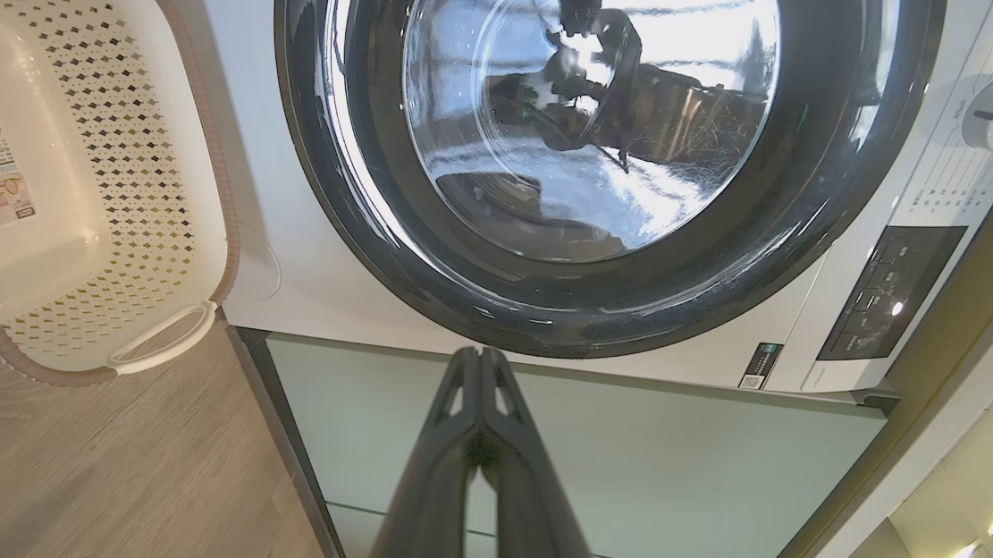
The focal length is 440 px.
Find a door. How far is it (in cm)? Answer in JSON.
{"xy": [804, 211], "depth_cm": 32.9}
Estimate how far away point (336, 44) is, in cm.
34.6
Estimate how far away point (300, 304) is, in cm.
54.2
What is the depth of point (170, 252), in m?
0.429
